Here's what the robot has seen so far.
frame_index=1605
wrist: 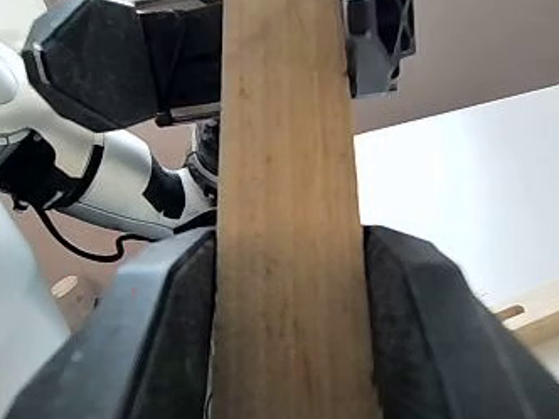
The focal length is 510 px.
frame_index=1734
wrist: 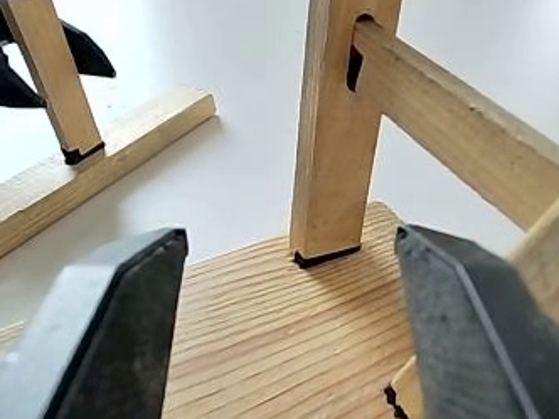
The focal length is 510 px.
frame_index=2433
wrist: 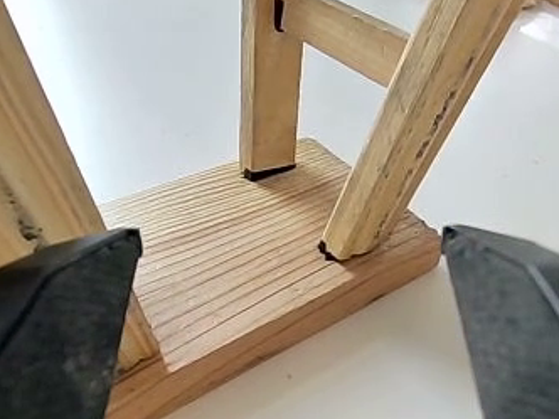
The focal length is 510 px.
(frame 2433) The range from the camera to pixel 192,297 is 0.232 meters.
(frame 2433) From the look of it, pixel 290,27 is 0.249 meters from the camera.
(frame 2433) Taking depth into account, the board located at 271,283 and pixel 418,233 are 0.087 meters apart.
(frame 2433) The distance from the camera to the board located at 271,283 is 0.238 meters.
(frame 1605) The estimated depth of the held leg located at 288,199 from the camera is 0.105 meters.
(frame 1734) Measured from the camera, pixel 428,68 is 0.166 meters away.
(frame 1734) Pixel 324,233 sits 0.240 meters from the camera.
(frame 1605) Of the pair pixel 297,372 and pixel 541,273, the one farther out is pixel 541,273.
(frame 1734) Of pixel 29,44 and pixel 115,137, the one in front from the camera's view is pixel 29,44.
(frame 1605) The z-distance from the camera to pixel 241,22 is 0.127 meters.
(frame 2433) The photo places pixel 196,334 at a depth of 0.216 meters.
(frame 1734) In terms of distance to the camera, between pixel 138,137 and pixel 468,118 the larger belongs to pixel 138,137.
